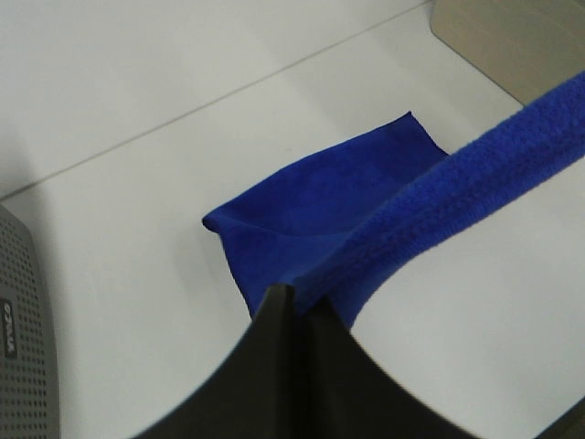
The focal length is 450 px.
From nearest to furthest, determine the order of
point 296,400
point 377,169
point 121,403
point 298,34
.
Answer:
1. point 296,400
2. point 121,403
3. point 377,169
4. point 298,34

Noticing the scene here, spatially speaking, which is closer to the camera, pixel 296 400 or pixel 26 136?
pixel 296 400

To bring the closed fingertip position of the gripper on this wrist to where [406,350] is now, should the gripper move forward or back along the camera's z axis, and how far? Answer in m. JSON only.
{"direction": "forward", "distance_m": 0.358}

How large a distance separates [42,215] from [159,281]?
0.170 meters

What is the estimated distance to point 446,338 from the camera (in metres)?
0.480

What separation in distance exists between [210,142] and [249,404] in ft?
1.849

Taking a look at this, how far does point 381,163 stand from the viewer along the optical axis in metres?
0.575

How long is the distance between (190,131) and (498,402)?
48.2cm

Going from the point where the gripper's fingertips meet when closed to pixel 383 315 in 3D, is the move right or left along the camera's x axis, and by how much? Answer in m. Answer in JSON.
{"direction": "right", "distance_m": 0.101}

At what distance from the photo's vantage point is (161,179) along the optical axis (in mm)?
586

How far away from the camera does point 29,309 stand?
1.391ft

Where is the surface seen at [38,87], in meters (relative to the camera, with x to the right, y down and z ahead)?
(-0.358, -0.160, 0.648)

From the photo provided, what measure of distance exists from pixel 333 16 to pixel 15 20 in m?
0.492

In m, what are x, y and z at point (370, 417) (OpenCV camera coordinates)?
(0.011, 0.030, 0.063)

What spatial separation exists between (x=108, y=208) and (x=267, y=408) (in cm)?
54.9

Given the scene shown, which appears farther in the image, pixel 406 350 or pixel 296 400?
pixel 406 350

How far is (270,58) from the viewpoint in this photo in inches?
26.69

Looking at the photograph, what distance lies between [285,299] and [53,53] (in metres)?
0.710

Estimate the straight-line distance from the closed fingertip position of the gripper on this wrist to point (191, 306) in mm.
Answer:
423

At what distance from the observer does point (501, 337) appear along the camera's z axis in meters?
0.481

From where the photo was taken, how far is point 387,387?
0.238 ft

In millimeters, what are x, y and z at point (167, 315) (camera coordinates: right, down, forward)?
(-140, 131, 515)

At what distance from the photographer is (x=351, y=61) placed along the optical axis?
67.2 cm

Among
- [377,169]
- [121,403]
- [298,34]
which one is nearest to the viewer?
[121,403]

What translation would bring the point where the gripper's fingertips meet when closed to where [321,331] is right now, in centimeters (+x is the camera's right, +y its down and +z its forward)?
(0.6, -0.5, -2.9)

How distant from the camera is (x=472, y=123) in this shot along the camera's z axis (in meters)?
0.623

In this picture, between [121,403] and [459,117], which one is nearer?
[121,403]
